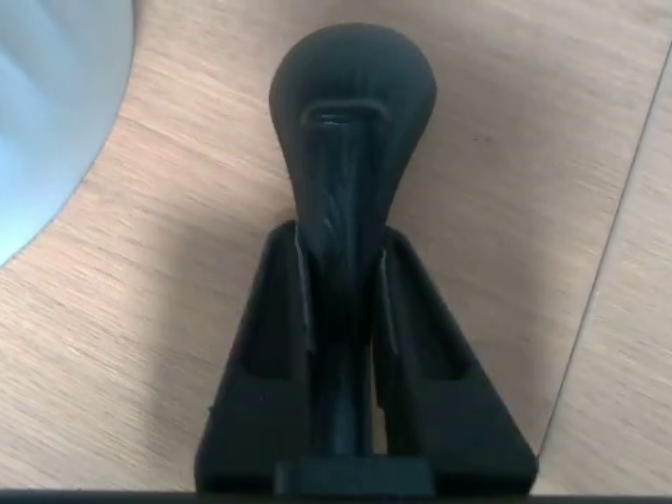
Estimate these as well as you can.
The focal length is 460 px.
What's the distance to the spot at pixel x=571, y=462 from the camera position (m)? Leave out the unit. 0.147
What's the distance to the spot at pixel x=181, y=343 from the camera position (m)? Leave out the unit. 0.140
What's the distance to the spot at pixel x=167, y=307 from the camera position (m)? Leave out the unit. 0.140
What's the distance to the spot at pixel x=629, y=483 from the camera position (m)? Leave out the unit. 0.150
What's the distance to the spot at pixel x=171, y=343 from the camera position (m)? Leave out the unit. 0.140
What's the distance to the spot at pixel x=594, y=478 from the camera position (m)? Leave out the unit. 0.149
